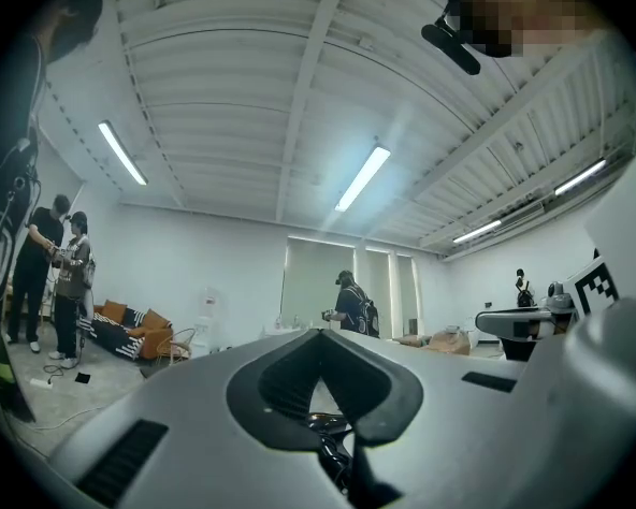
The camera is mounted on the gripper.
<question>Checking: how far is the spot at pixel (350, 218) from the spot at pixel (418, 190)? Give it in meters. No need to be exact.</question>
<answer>1.4</answer>
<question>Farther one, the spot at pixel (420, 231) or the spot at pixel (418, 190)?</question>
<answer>spot at pixel (420, 231)</answer>
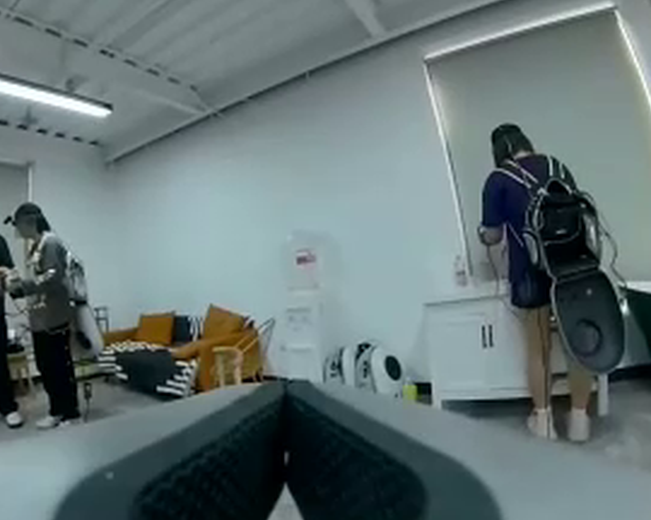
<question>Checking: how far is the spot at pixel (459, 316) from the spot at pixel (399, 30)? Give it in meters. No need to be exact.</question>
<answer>2.1</answer>
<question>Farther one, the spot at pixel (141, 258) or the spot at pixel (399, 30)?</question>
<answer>spot at pixel (141, 258)</answer>
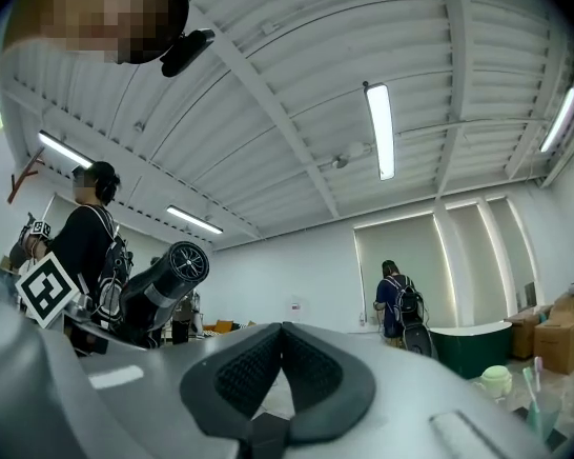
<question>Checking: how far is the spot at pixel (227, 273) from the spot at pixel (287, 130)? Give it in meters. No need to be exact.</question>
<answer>3.8</answer>
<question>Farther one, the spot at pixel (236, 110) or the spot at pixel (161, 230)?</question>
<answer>spot at pixel (161, 230)</answer>
